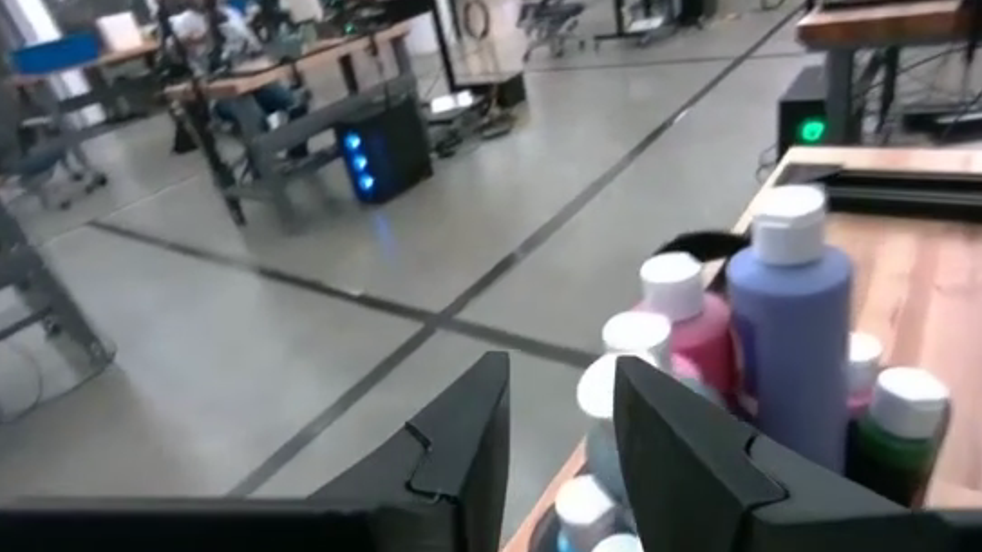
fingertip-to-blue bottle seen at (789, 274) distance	165 mm.
